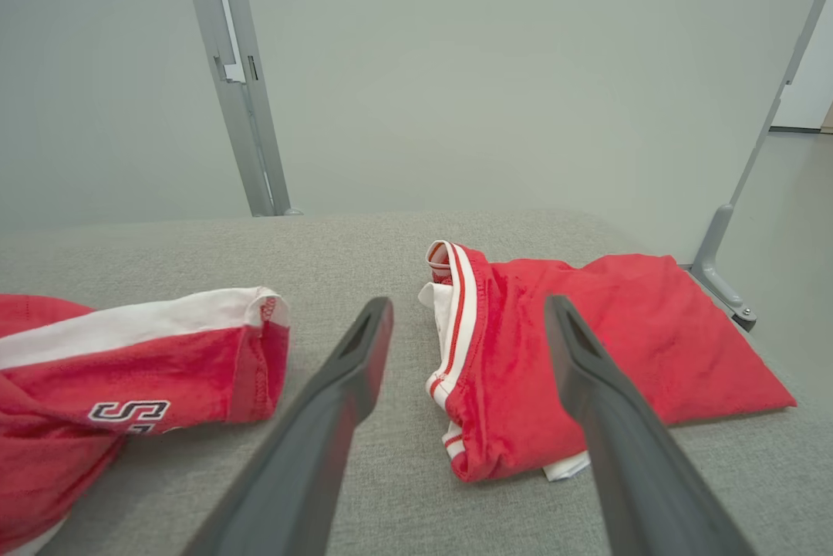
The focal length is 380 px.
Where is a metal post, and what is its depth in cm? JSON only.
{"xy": [243, 108], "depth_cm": 62.4}
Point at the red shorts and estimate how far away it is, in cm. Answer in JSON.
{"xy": [116, 386], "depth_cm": 16.7}
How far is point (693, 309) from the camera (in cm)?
27.0
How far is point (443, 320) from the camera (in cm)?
24.1
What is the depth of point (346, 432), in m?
0.076
